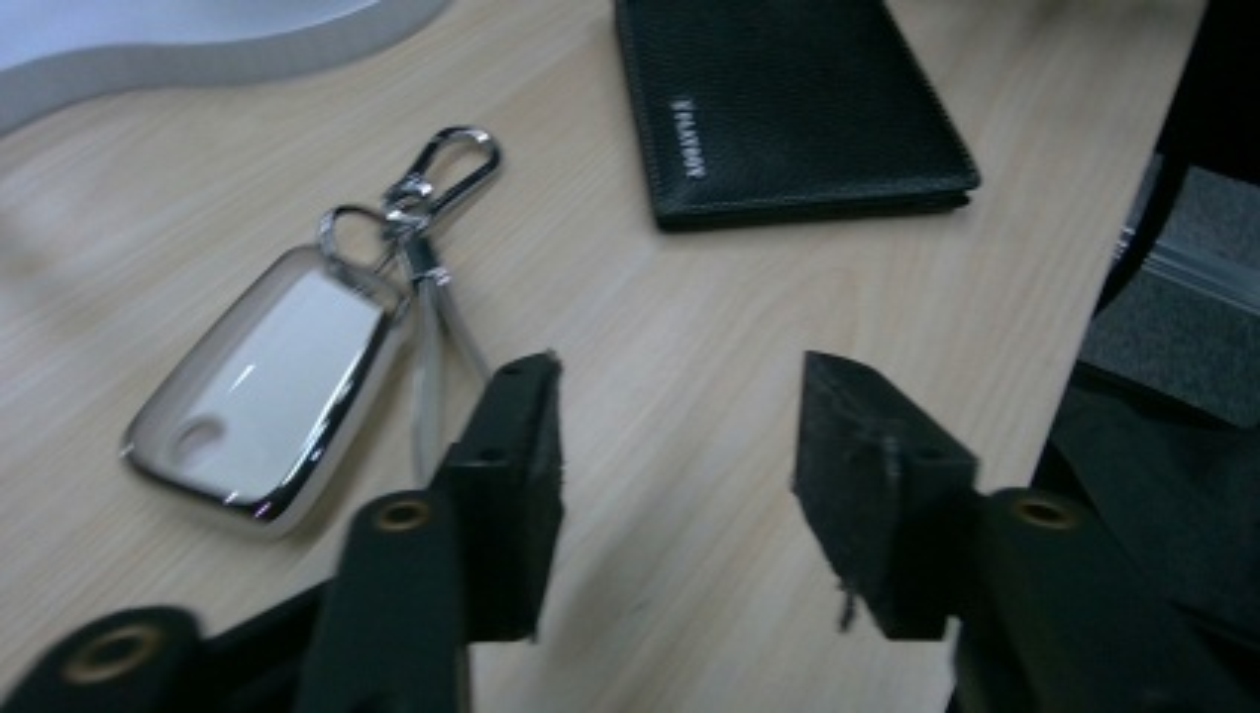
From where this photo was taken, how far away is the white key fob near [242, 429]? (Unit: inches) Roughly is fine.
~5 inches
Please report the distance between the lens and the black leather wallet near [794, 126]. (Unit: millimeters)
~197 millimeters
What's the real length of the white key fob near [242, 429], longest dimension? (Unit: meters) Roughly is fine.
~0.06 meters
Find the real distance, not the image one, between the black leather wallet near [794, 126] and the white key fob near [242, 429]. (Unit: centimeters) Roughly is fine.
~17 centimeters
